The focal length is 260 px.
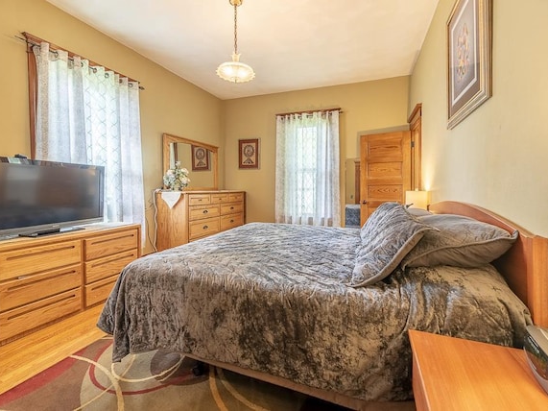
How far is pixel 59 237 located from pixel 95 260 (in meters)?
0.39

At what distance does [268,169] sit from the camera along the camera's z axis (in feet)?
16.6

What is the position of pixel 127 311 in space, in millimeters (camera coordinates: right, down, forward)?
(-812, 586, 1453)

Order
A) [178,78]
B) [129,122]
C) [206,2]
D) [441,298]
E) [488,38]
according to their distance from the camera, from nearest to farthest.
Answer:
[441,298], [488,38], [206,2], [129,122], [178,78]

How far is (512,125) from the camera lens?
120 centimetres

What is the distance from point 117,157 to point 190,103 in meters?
1.84

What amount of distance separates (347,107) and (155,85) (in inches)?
119

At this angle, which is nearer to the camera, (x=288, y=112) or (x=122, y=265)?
(x=122, y=265)

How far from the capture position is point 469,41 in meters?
1.66

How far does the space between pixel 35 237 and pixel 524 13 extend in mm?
3233

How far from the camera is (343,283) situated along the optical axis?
120cm

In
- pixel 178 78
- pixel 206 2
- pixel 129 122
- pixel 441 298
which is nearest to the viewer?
pixel 441 298

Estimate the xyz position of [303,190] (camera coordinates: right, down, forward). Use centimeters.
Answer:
(53, -27, 474)

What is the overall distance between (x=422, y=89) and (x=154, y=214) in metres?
3.85

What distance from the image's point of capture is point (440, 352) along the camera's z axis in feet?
2.72

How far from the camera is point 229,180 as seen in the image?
533 centimetres

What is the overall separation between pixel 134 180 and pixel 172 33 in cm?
177

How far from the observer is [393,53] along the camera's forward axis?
11.4 ft

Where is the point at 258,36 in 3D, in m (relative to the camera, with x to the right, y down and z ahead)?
(-0.18, -1.95, 3.04)

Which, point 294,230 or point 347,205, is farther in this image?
point 347,205

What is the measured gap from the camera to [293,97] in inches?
189

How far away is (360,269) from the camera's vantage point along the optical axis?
123 cm

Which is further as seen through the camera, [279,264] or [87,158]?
[87,158]
